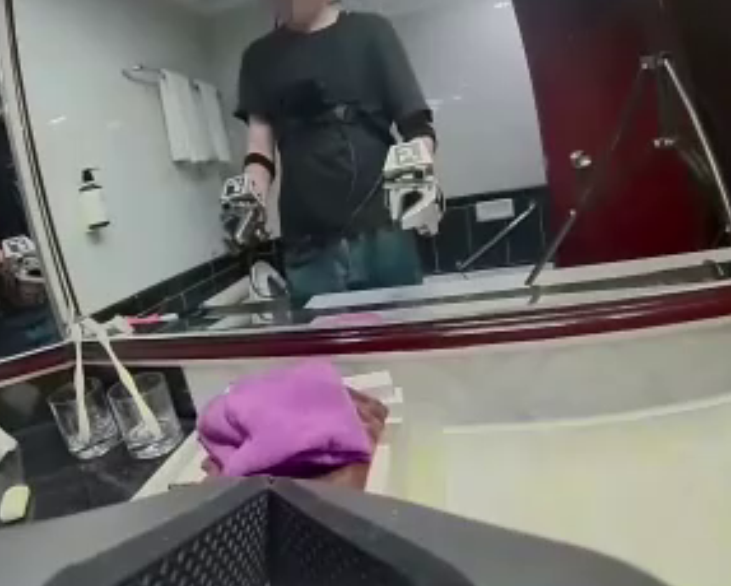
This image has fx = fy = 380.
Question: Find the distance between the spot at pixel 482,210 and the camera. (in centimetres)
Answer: ~245.4 cm

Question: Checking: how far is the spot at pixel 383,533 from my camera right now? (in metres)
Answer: ~0.074 m

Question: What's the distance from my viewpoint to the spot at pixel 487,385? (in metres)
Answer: ~0.408 m

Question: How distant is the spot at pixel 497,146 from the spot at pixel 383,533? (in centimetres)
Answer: ~249.7 cm

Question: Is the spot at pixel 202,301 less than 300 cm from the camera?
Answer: Yes

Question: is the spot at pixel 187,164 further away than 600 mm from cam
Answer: Yes

